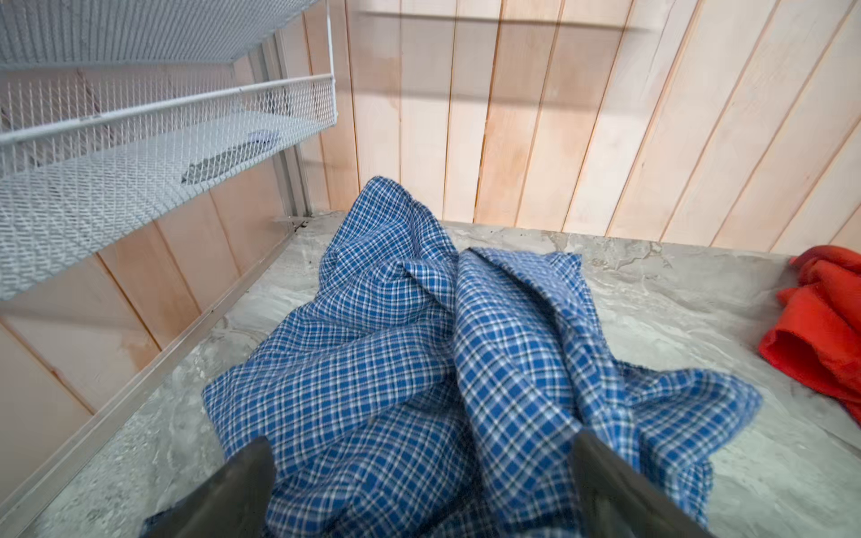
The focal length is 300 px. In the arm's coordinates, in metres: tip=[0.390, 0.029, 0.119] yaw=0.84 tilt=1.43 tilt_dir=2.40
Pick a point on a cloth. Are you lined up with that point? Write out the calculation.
Cloth: at (419, 391)
Spot straight below the gripper: (418, 524)
Gap right in the image ~ 0.001 m
Gap up in the image ~ 0.047 m
Image right, in the arm's axes = (cos(yaw), sin(yaw)) = (cos(0.84), sin(0.84)) = (0.667, 0.745)
Image up, in the arm's axes = (-sin(yaw), cos(yaw)) = (-0.745, 0.667)
Move = gap right * image right + gap up * image up = 0.001 * (0.667, 0.745) + 0.047 * (-0.745, 0.667) = (-0.034, 0.032) m
Goal = tip + move = (0.390, 0.029) + (-0.034, 0.032) = (0.356, 0.061) m
Length of the move = sqrt((-0.034)**2 + 0.032**2) = 0.047 m
Lined up (within 0.02 m)? 0.047 >= 0.02, so no
